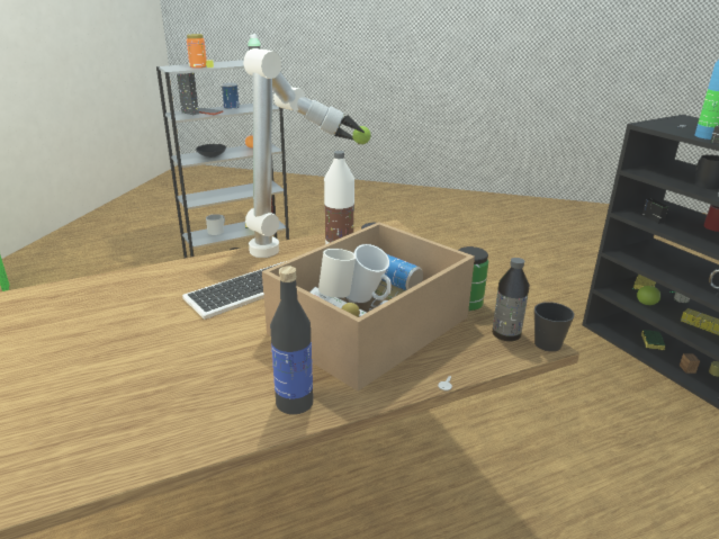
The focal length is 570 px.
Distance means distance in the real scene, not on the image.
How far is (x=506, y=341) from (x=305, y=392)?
51.7cm

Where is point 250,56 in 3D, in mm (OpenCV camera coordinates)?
(-292, -569, 1525)

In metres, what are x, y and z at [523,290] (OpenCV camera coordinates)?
(0.365, 0.048, 1.301)

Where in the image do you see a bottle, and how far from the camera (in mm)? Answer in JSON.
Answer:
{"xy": [339, 199], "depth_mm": 1666}

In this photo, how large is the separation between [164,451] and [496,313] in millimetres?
781

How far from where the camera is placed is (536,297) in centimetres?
281.2

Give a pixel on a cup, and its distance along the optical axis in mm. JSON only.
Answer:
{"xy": [551, 330], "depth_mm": 1291}

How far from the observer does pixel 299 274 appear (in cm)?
137.2

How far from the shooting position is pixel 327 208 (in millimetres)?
1695

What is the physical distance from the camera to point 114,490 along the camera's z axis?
950 mm

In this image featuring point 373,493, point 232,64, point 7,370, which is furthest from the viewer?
point 232,64

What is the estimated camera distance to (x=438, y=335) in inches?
53.90

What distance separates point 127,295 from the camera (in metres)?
1.52

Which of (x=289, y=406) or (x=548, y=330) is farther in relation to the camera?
(x=548, y=330)

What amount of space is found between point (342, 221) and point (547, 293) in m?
1.53

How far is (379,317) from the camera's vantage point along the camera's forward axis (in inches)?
45.72

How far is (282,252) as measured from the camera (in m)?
1.77

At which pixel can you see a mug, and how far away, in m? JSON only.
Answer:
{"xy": [366, 277], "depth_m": 1.329}

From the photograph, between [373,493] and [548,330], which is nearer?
[548,330]

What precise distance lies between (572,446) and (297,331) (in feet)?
4.29
